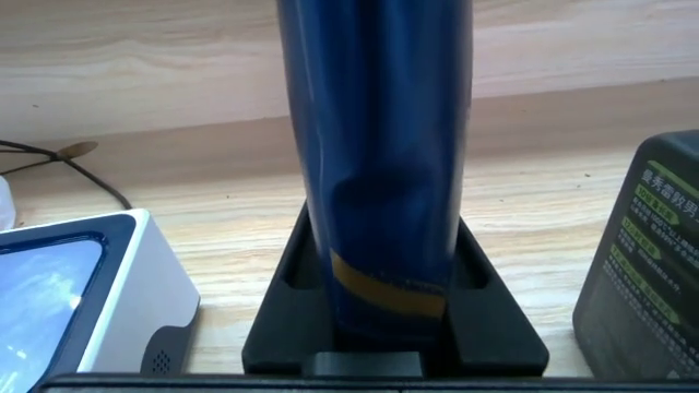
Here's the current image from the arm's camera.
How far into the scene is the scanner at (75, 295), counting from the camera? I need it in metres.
Its depth is about 0.130 metres.
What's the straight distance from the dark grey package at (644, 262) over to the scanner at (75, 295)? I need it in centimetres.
approx 19.5 centimetres
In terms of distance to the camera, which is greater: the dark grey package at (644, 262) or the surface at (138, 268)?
That's the surface at (138, 268).
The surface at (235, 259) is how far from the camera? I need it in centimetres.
The surface at (235, 259) sits about 23.1 centimetres away.
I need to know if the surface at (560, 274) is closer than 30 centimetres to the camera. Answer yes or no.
yes
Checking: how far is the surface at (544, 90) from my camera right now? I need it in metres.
Roughly 0.395 metres from the viewpoint.
